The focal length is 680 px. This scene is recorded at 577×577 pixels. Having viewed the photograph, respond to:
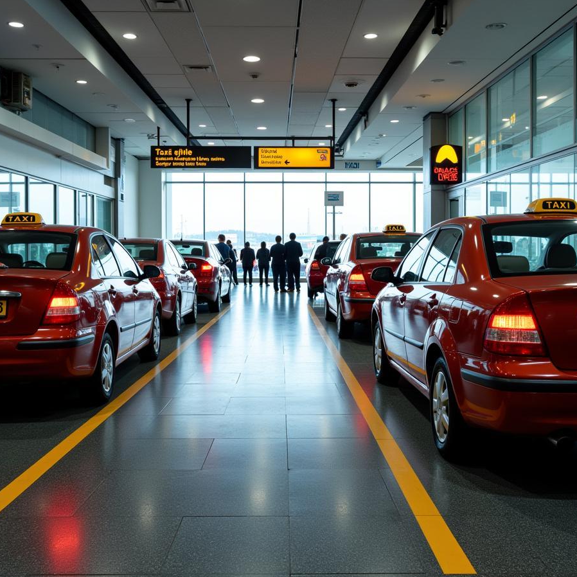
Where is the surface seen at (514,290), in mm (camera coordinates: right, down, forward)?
(1226, 12, 3695)

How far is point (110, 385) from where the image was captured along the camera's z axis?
6.25 m

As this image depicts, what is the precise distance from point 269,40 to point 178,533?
11128mm

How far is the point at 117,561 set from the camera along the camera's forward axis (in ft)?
9.60

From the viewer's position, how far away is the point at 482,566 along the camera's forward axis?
9.42ft

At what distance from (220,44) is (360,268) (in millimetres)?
5912

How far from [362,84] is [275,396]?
39.0 feet

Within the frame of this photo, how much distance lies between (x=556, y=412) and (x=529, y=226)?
5.07 feet

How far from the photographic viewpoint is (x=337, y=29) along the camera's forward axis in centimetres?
1209

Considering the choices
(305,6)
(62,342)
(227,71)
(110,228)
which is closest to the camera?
(62,342)

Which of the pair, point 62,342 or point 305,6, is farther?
point 305,6

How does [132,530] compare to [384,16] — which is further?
[384,16]

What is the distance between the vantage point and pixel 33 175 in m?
15.8

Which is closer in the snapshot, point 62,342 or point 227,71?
point 62,342

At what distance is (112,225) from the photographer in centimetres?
2288

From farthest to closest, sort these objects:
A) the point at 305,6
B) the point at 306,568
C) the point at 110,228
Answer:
the point at 110,228 → the point at 305,6 → the point at 306,568

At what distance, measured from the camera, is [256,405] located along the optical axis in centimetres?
598

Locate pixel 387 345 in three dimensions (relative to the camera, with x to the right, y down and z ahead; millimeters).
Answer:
(935, 539, 6479)

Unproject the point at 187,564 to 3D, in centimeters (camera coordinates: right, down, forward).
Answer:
(-43, 117, 290)

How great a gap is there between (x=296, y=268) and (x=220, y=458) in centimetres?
1849

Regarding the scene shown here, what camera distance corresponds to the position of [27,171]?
15483 mm

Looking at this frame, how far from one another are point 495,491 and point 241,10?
935 centimetres

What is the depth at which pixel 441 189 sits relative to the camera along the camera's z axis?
698 inches
